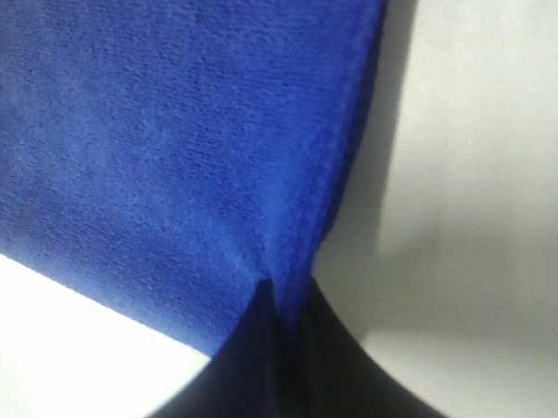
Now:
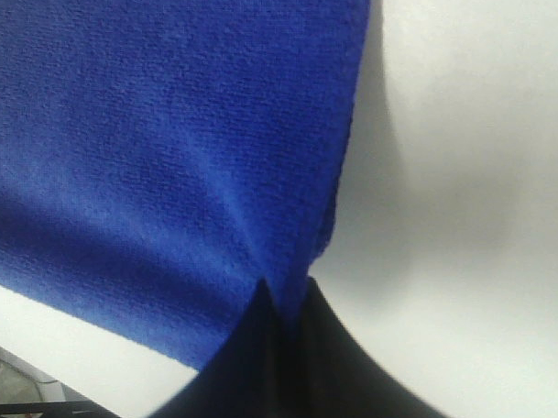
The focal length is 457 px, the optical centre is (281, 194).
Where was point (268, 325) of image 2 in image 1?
on the gripper
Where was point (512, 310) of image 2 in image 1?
out of view
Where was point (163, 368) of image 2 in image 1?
out of view
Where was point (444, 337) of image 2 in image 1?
out of view
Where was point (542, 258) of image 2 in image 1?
out of view
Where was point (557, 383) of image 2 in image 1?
out of view
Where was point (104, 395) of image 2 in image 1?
out of view
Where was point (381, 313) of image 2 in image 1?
out of view
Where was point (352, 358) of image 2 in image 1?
on the gripper
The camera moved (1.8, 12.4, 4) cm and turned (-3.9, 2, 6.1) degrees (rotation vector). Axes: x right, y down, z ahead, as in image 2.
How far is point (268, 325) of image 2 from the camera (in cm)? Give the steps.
In image 1: it moves with the camera, so can't triangulate
Depth ≈ 9.2 cm
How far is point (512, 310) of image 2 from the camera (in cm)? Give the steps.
In image 1: out of view, so can't triangulate
Depth ≈ 12.9 cm
